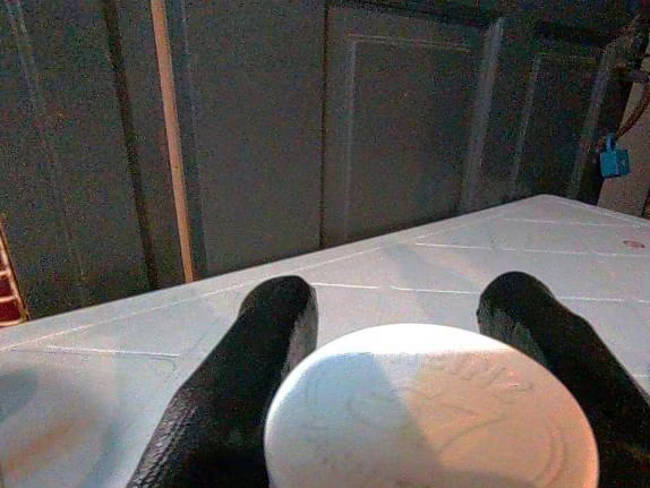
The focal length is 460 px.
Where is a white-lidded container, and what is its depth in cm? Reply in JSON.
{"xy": [430, 436], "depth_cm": 5.6}
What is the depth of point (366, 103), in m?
0.45
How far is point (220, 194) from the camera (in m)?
0.38
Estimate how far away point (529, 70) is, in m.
0.60
